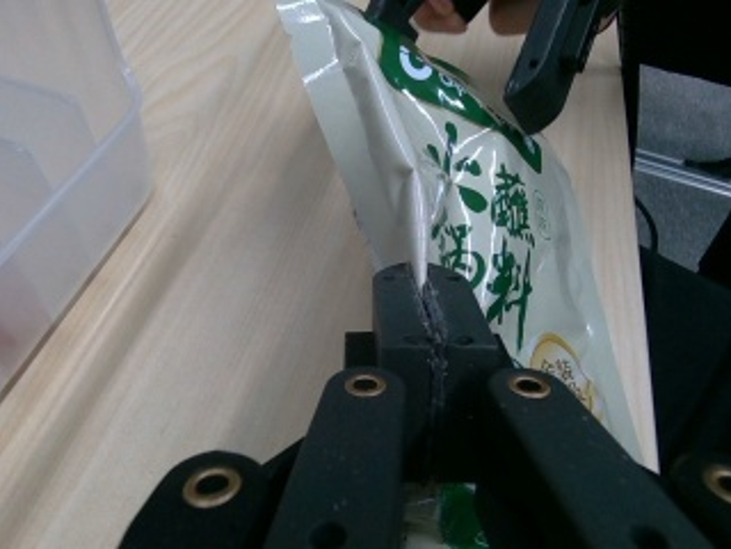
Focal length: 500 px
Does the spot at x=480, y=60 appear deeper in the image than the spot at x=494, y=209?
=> Yes.
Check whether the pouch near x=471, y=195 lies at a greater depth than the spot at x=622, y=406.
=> No.
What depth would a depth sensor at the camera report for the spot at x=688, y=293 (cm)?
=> 30.9 centimeters.
